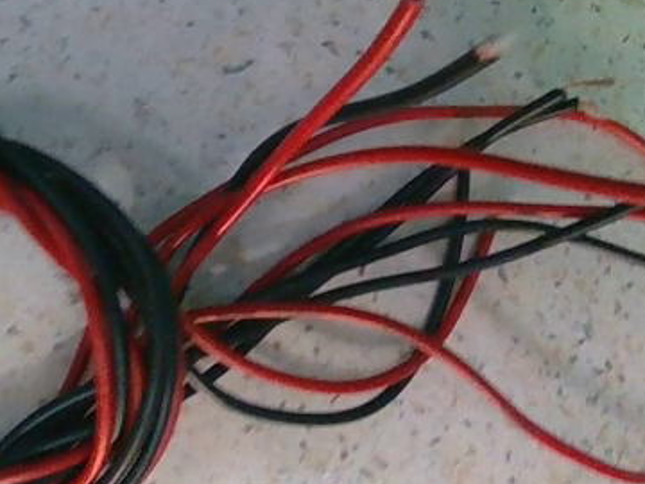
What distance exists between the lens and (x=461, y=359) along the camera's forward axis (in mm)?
177

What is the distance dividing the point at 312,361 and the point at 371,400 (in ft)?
0.06

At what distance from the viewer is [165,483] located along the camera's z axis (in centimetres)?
16.4

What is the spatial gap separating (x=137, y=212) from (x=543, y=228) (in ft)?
0.33

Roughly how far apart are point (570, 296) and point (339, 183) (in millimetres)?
68

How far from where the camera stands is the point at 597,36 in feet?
0.61

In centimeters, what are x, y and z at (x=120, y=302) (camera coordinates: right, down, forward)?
(-3.8, 1.1, 13.4)

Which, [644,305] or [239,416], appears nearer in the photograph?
[239,416]

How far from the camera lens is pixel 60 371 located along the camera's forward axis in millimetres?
159

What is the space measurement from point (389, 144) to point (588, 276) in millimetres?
64

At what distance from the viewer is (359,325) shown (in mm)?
173

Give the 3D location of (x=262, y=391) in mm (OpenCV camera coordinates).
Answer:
(-14, 35, 168)

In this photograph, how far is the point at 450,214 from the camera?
0.551 feet

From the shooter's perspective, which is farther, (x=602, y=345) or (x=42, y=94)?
(x=602, y=345)

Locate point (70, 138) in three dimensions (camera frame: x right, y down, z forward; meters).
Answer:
(-0.058, -0.024, 0.159)

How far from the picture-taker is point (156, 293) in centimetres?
13.3

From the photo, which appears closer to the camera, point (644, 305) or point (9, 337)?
point (9, 337)

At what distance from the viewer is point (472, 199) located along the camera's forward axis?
179mm

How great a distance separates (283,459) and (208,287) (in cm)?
4.4

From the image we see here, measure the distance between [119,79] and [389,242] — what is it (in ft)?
0.25

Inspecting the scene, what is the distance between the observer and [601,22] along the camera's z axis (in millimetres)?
187
